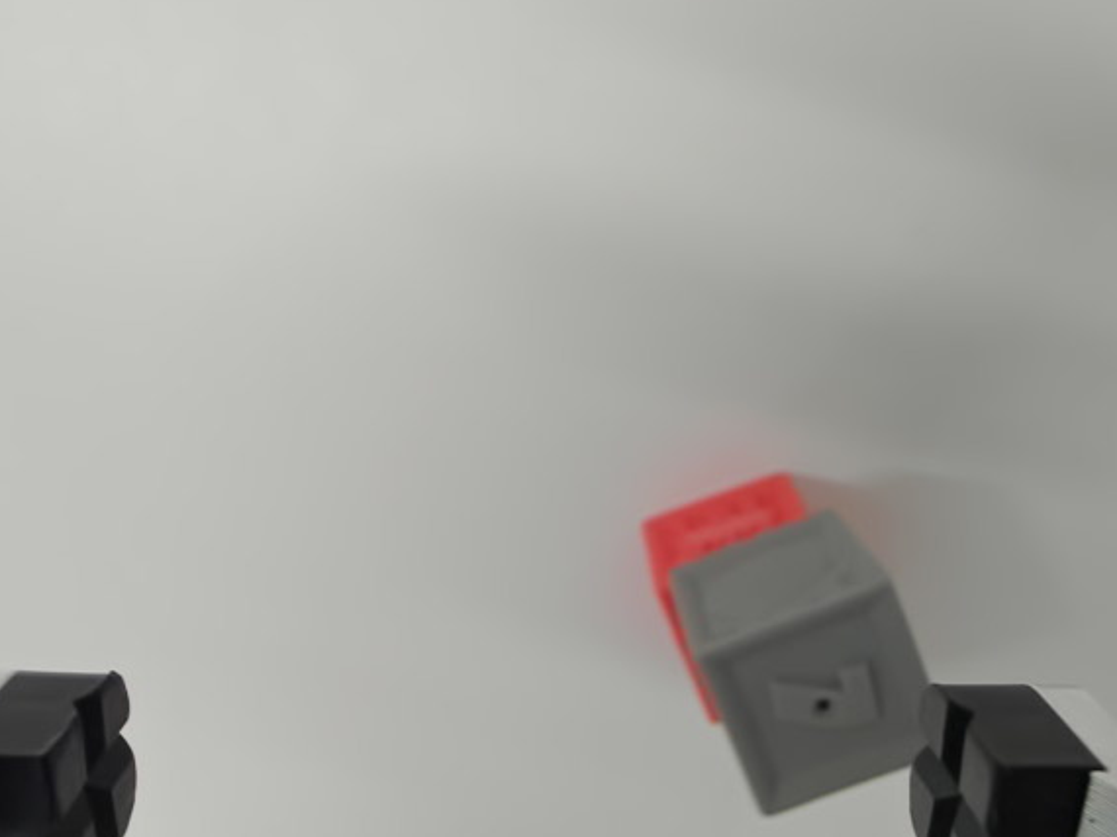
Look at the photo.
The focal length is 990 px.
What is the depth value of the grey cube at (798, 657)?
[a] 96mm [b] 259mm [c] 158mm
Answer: [b]
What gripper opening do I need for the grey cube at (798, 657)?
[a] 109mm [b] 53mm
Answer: [b]
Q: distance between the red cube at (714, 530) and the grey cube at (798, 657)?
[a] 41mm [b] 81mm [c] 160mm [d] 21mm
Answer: [b]
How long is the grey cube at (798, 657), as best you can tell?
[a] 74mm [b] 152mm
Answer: [a]
